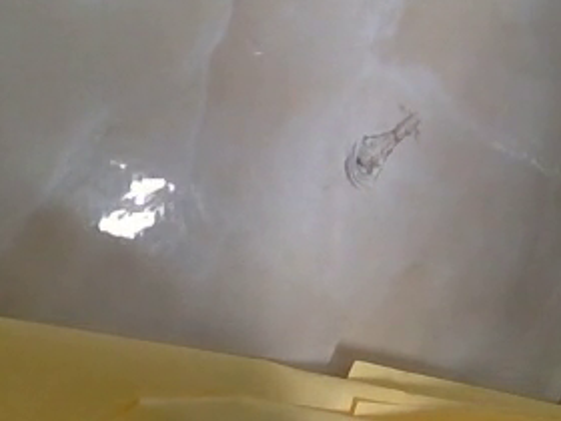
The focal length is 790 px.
pixel (33, 387) distance from lens ... 8.0 centimeters
pixel (549, 15) observed depth ... 12.1 centimeters
pixel (357, 75) depth ... 9.9 centimeters
pixel (195, 173)-pixel (451, 23) closer to camera ... pixel (195, 173)
